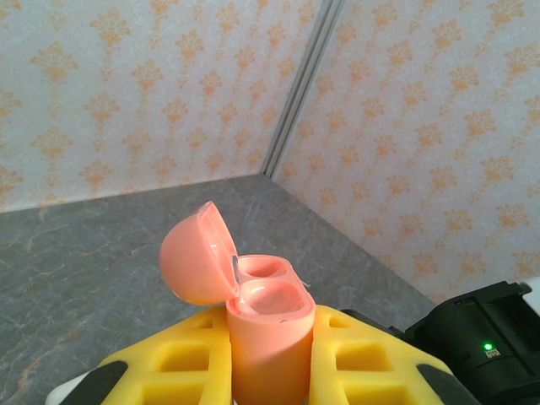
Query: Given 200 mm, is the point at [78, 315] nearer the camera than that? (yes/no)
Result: No.
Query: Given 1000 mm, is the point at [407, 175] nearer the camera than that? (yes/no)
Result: Yes.
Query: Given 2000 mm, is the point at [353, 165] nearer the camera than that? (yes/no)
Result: Yes.
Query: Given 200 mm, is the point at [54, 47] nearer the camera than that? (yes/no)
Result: No.
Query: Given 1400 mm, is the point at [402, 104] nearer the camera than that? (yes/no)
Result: Yes.
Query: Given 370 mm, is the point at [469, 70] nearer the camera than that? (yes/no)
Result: No.
